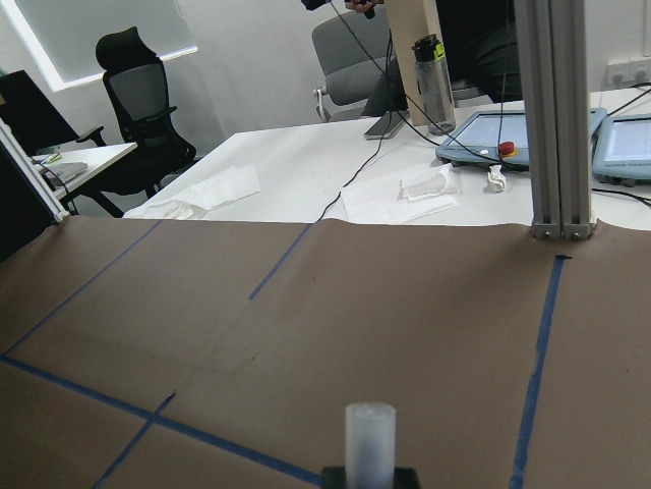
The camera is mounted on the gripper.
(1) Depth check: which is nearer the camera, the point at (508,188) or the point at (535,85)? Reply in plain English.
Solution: That would be the point at (535,85).
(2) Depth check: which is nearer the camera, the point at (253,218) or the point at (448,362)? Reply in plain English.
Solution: That would be the point at (448,362).
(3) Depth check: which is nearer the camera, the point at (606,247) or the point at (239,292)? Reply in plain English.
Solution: That would be the point at (606,247).
